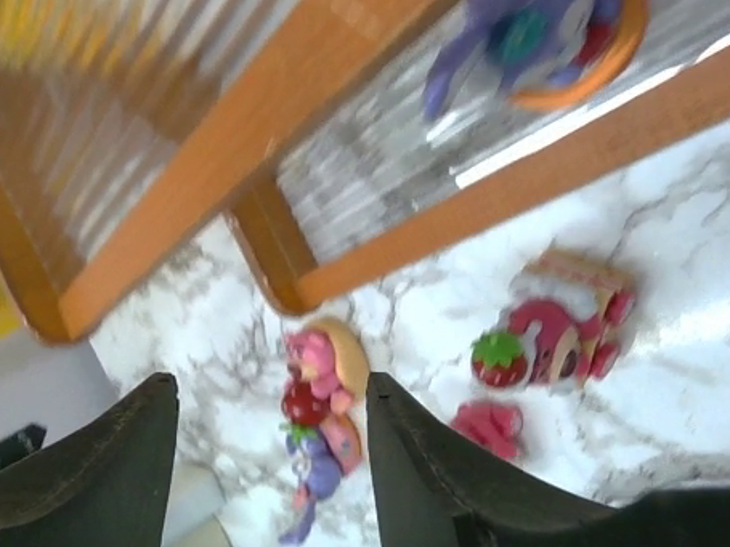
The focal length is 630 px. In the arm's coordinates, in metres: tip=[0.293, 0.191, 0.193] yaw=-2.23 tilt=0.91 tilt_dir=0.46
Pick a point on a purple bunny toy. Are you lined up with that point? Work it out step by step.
Purple bunny toy: at (528, 16)
Where the gripper would land, going straight down: (617, 204)
Error right in the picture: about 0.006 m (as if seen from straight overhead; perspective puts the point's pixel left of the landing spot)
Error up in the picture: about 0.076 m
Picture right, in the arm's axes = (cos(yaw), sin(yaw)) = (cos(-2.23), sin(-2.23)) = (-0.612, -0.790)
Picture up, in the arm's axes = (-sin(yaw), cos(yaw)) = (0.790, -0.612)
Move = error right * picture right + error up * picture up = 0.006 * (-0.612, -0.790) + 0.076 * (0.790, -0.612) = (0.056, -0.051) m
New position = tip + move = (0.293, 0.191) + (0.056, -0.051) = (0.349, 0.140) m
Length of the move = sqrt(0.056^2 + (-0.051)^2) = 0.076 m
Lined up (within 0.02 m)? 0.076 >= 0.02, so no
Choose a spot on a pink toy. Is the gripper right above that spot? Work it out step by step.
Pink toy: at (490, 422)
Where the gripper would land, going straight down: (617, 204)
Error right in the picture: about -0.030 m
Error up in the picture: about -0.123 m
Picture right, in the arm's axes = (cos(yaw), sin(yaw)) = (cos(-2.23), sin(-2.23)) = (-0.612, -0.790)
Picture up, in the arm's axes = (-sin(yaw), cos(yaw)) = (0.790, -0.612)
Move = error right * picture right + error up * picture up = -0.030 * (-0.612, -0.790) + (-0.123) * (0.790, -0.612) = (-0.079, 0.099) m
New position = tip + move = (0.293, 0.191) + (-0.079, 0.099) = (0.214, 0.290) m
Length of the move = sqrt((-0.079)^2 + 0.099^2) = 0.127 m
Lined up (within 0.02 m)? 0.127 >= 0.02, so no
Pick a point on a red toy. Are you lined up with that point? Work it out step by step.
Red toy: at (557, 337)
Where the gripper would land, going straight down: (617, 204)
Error right in the picture: about 0.006 m (as if seen from straight overhead; perspective puts the point's pixel left of the landing spot)
Error up in the picture: about -0.042 m
Picture right, in the arm's axes = (cos(yaw), sin(yaw)) = (cos(-2.23), sin(-2.23)) = (-0.612, -0.790)
Picture up, in the arm's axes = (-sin(yaw), cos(yaw)) = (0.790, -0.612)
Move = error right * picture right + error up * picture up = 0.006 * (-0.612, -0.790) + (-0.042) * (0.790, -0.612) = (-0.037, 0.021) m
New position = tip + move = (0.293, 0.191) + (-0.037, 0.021) = (0.256, 0.212) m
Length of the move = sqrt((-0.037)^2 + 0.021^2) = 0.043 m
Lined up (within 0.02 m)? 0.043 >= 0.02, so no
